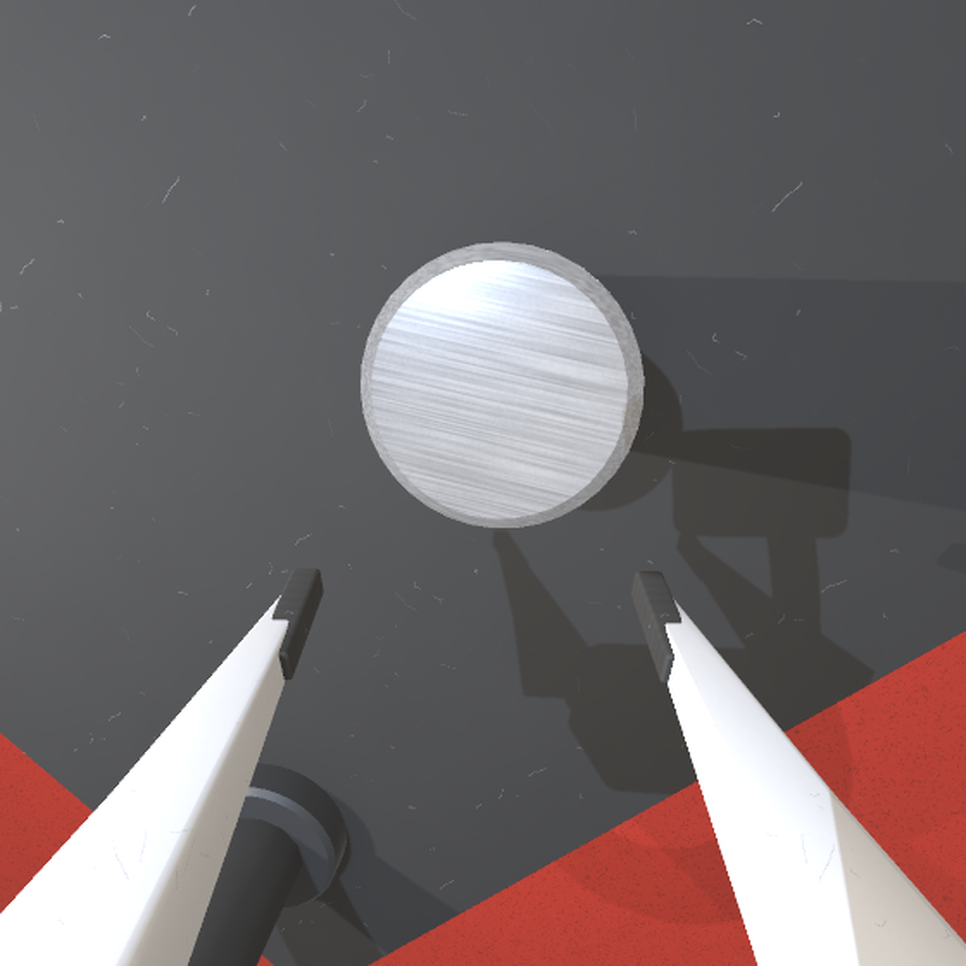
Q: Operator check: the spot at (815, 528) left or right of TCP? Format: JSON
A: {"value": "right"}
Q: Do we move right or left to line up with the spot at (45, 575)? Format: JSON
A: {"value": "left"}
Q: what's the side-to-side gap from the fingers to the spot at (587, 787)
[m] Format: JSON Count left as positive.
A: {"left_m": -0.06}
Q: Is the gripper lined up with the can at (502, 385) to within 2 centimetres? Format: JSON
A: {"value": false}
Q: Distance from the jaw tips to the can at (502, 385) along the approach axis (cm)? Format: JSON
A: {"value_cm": 2}
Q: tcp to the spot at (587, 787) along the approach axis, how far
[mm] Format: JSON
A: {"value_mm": 81}
